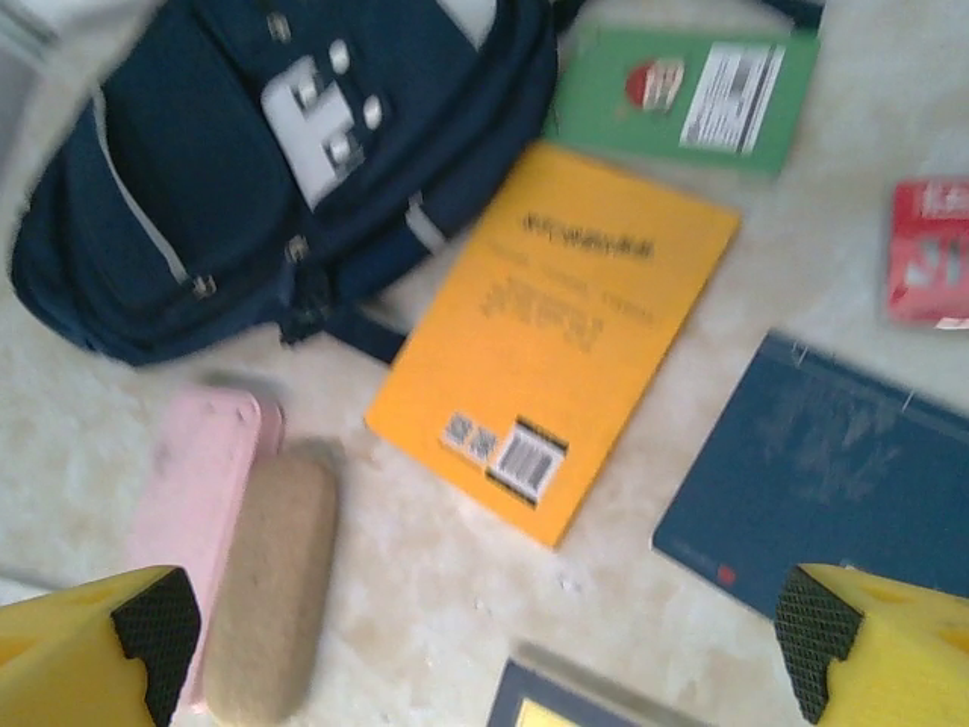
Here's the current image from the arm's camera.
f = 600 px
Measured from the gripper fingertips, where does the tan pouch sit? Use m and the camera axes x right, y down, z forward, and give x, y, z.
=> [-0.123, 0.089, 0.251]
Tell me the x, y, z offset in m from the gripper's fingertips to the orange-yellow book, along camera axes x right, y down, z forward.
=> [0.043, -0.060, 0.249]
